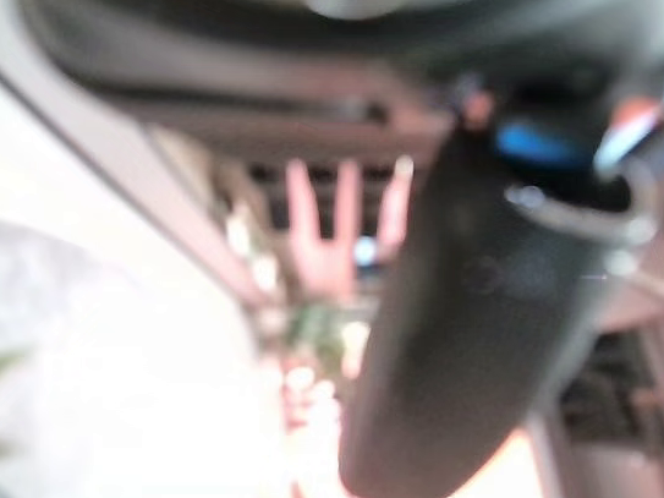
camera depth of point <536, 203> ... 4.6 cm
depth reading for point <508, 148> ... 4.8 cm
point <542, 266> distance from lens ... 4.6 cm
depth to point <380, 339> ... 6.0 cm
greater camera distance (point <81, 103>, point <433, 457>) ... Point <81, 103>
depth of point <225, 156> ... 7.7 cm
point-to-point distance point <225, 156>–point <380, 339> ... 4.7 cm
